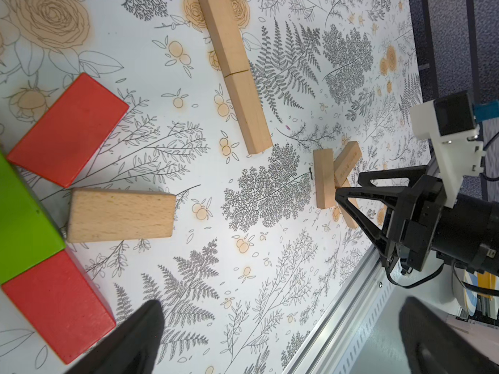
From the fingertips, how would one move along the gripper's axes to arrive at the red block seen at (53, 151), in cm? Travel 12.4 cm left, 3.7 cm up and 6.3 cm forward.
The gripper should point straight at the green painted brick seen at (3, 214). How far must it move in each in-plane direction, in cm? Slide 13.8 cm left and 1.5 cm up.
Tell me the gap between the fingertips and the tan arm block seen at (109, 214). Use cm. 12.3 cm away.
